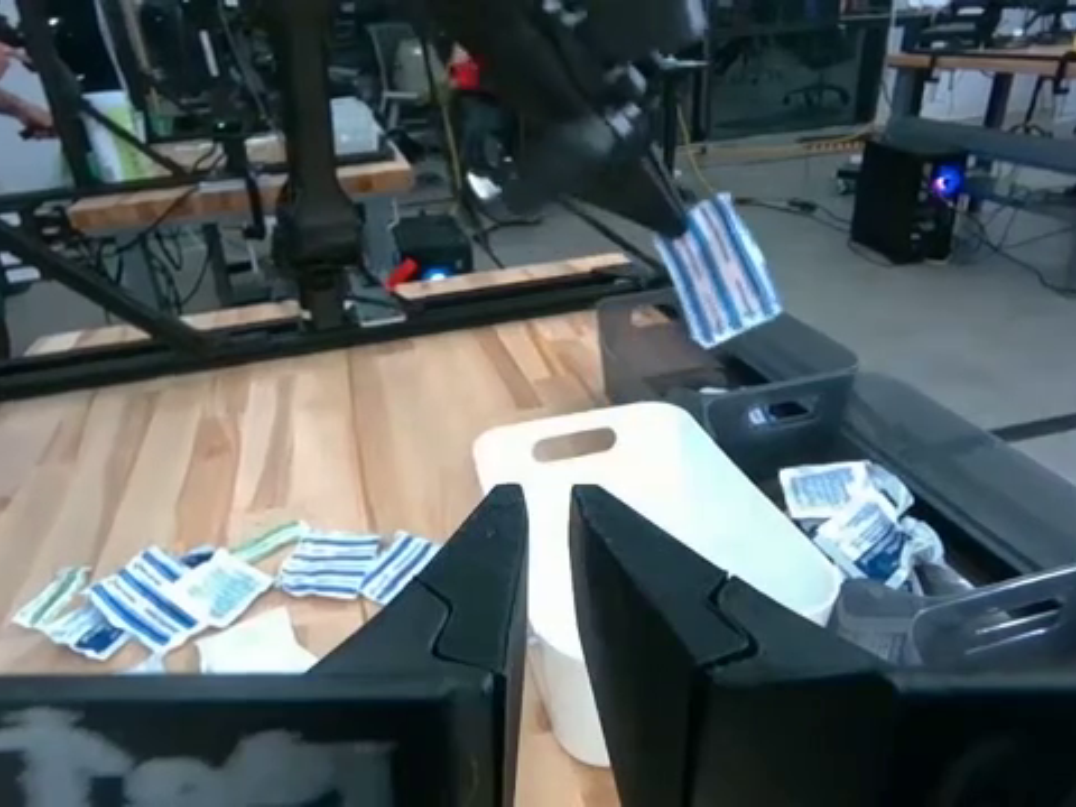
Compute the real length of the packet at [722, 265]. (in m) 0.080 m
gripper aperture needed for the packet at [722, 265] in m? 0.051 m
